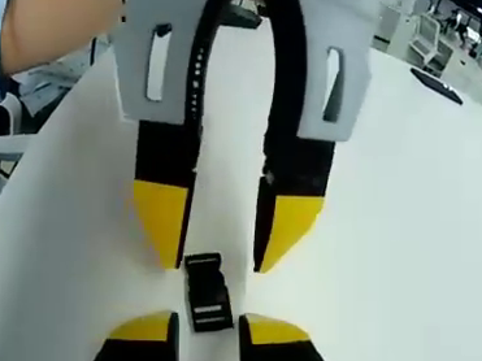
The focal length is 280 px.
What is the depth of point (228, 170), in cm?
18.7
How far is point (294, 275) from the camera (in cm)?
14.4
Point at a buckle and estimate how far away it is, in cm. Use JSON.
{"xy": [205, 291], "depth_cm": 12.7}
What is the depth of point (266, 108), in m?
0.240
